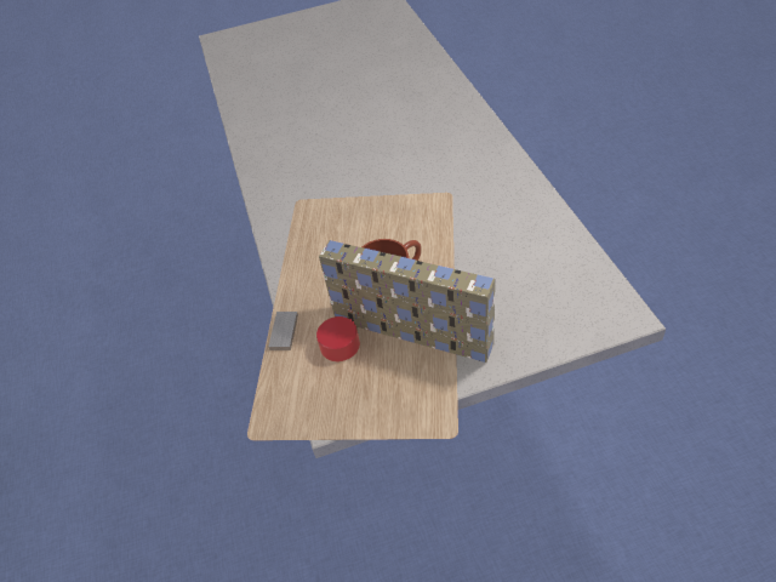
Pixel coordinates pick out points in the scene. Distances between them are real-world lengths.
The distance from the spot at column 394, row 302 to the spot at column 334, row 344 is 107 mm.
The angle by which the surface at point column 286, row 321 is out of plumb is 89°.
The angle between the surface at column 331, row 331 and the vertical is 90°.
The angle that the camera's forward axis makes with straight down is 42°.
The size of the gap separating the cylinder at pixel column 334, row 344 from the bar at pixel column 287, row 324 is 43 mm.
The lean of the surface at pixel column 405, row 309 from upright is 0°.
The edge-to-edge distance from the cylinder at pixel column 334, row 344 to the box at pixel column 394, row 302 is 10 mm.
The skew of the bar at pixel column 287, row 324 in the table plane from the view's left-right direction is 86°.
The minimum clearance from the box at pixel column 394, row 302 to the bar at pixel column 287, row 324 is 60 mm.
